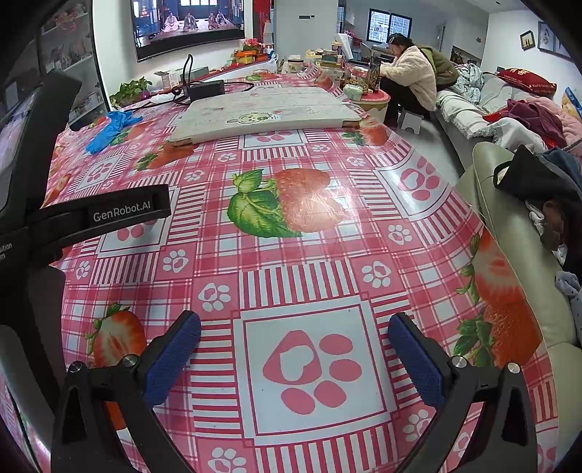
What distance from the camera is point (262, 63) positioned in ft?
8.138

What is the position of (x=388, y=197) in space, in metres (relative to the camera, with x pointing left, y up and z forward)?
(-0.079, 0.042, 0.171)

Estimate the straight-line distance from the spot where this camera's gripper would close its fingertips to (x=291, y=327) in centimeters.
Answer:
1.7

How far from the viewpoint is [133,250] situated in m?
0.138

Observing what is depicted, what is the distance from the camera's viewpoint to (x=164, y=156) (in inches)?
8.52

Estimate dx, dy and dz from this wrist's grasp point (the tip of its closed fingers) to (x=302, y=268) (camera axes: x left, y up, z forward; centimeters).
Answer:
(-0.4, 2.5, 0.4)

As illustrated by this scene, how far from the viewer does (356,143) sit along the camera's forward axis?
0.230 meters

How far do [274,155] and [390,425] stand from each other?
0.759ft

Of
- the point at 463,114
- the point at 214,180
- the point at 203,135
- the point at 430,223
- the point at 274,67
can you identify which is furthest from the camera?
the point at 274,67

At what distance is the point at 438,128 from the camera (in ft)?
5.290

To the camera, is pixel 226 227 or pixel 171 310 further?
pixel 226 227

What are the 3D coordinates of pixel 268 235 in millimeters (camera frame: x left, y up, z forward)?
(17, 9, 148)

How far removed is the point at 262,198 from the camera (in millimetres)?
168

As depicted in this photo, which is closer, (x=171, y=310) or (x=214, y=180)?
(x=171, y=310)

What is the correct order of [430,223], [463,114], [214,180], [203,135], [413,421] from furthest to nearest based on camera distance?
[463,114] > [203,135] > [214,180] > [430,223] > [413,421]

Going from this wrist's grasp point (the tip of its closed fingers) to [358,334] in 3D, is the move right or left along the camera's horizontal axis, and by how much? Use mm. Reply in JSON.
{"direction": "right", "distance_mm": 33}

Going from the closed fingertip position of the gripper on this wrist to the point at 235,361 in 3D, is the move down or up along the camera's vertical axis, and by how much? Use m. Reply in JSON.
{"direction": "down", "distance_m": 0.021}

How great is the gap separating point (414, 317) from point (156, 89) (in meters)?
2.552

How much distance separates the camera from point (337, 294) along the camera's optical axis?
123mm

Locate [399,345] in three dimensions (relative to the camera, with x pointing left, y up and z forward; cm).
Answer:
(-5.1, -4.6, 9.2)

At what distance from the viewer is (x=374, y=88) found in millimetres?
1111

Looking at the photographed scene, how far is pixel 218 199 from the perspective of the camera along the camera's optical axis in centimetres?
16.8

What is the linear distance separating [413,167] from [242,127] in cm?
19.2

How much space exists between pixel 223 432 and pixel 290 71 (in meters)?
1.504

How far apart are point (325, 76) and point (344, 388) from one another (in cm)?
52.3

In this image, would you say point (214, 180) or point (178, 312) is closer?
point (178, 312)

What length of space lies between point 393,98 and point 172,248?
185.6 centimetres
